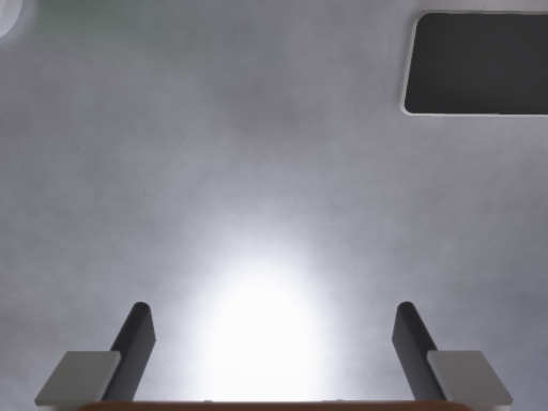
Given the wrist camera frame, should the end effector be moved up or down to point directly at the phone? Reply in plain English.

Go up to aim at the phone.

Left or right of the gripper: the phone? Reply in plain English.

Right, I think.

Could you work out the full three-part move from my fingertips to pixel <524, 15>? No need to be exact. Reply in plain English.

To get to pixel <524, 15>: 17 centimeters to the right, 12 centimeters up and 16 centimeters forward.

